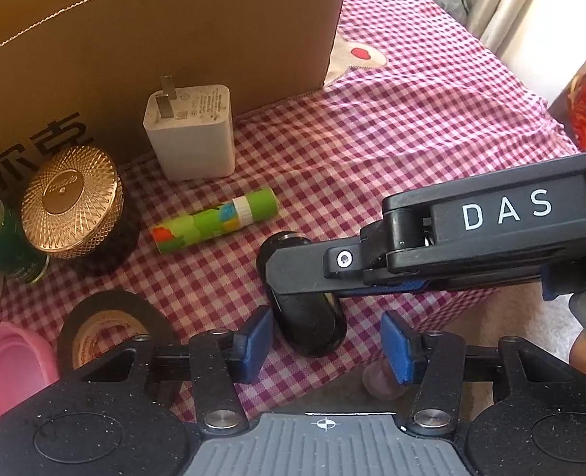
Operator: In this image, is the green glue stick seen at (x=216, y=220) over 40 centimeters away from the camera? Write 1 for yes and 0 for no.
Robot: 0
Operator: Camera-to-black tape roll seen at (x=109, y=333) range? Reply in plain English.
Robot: The depth is 14.9 centimeters.
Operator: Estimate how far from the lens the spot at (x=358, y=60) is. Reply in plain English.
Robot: Somewhere near 24.0 centimeters.
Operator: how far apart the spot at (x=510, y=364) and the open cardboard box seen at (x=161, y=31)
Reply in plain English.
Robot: ~17.7 centimeters
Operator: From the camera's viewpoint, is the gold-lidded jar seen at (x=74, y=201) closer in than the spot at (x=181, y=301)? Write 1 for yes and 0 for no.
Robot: 1
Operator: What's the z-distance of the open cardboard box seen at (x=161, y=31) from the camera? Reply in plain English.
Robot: The open cardboard box seen at (x=161, y=31) sits about 13.0 centimeters away.
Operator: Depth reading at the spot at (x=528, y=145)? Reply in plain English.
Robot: 22.3 centimeters.
